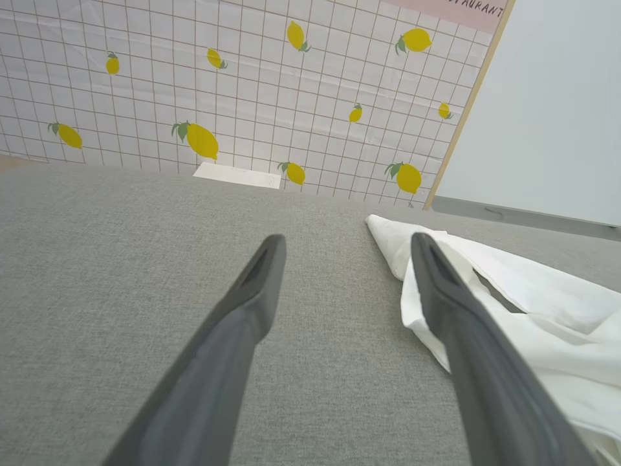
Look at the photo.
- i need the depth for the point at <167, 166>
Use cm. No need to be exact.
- 86 cm
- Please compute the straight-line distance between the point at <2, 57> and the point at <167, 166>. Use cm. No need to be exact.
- 41 cm
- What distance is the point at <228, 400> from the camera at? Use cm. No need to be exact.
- 7 cm
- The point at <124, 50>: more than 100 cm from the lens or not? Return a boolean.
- false
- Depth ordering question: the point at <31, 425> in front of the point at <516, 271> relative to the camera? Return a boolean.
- true
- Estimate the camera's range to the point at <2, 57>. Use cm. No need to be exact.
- 70 cm
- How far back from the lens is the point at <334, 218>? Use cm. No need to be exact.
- 36 cm
